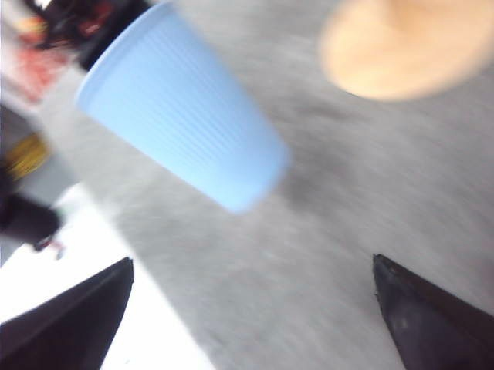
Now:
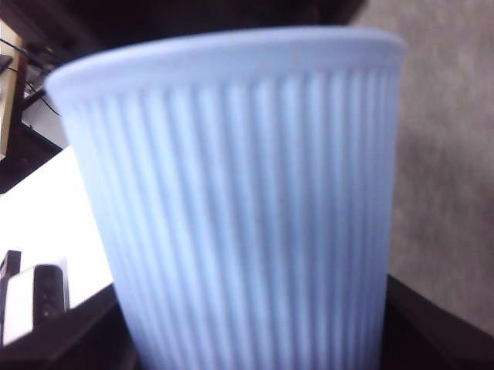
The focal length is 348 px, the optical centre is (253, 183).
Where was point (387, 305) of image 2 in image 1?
on the gripper
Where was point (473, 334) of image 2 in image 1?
on the gripper
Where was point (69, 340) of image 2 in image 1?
on the gripper
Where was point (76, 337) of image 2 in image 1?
on the gripper
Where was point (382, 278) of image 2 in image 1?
on the gripper
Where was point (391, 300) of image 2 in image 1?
on the gripper
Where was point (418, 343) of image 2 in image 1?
on the gripper
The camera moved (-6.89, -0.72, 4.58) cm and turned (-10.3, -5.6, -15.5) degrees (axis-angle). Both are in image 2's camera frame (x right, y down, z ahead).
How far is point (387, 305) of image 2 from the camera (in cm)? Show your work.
Match in image 1: it moves with the camera, so can't triangulate
Estimated depth ≈ 9.2 cm
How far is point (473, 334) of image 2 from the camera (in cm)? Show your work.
Match in image 1: it moves with the camera, so can't triangulate
Estimated depth ≈ 7.5 cm
